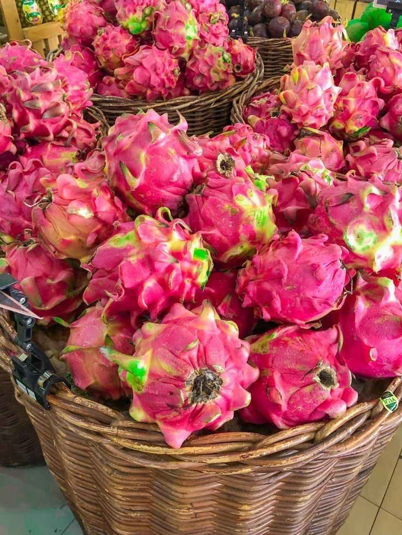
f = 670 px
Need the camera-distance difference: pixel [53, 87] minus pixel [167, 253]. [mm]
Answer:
172 millimeters.
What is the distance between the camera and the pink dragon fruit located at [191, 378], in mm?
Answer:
474 millimeters.
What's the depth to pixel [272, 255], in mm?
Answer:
523 millimeters.
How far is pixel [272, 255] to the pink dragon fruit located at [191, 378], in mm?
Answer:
118 millimeters.
